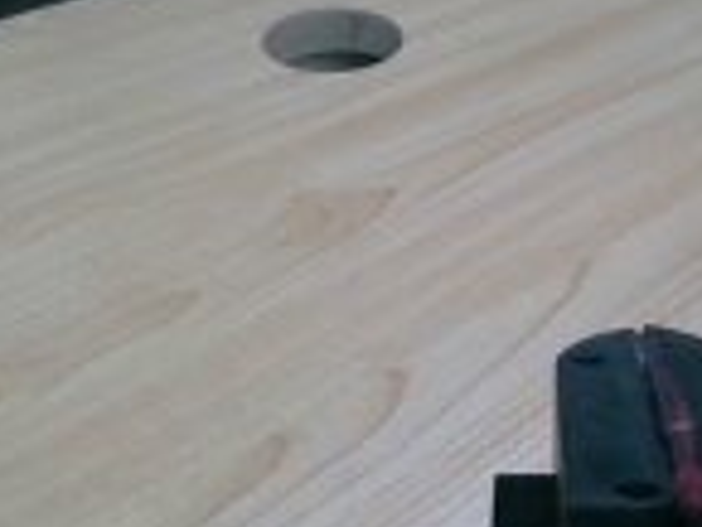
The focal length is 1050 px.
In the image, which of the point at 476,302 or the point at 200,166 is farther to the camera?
the point at 200,166

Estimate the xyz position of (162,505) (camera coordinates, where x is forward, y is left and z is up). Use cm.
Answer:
(22.8, 3.9, -5.1)

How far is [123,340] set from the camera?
271 mm

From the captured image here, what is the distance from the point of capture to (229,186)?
1.054ft

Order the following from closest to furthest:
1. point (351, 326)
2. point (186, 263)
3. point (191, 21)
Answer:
point (351, 326)
point (186, 263)
point (191, 21)

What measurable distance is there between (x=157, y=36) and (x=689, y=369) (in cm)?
33.0

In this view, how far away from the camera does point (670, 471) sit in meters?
0.08

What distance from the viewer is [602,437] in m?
0.09

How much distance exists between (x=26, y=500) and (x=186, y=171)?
0.12 meters

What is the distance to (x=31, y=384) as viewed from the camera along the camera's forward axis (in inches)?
10.25

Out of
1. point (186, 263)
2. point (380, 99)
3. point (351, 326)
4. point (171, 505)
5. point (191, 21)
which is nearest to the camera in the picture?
point (171, 505)

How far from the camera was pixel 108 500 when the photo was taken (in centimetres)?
23.0

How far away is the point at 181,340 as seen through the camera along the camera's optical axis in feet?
0.88

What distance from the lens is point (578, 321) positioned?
26.5 centimetres

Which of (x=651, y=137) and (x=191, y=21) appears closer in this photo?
(x=651, y=137)

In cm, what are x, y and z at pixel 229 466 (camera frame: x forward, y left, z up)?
(23.6, 2.6, -4.5)

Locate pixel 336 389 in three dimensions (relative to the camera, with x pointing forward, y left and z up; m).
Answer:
(0.252, 0.003, -0.030)

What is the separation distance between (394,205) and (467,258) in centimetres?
3.2

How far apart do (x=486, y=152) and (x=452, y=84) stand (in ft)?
0.14

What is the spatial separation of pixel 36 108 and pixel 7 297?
0.09 m

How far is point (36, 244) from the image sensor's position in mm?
303

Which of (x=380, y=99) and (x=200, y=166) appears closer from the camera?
(x=200, y=166)

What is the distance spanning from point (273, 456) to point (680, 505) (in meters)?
0.17
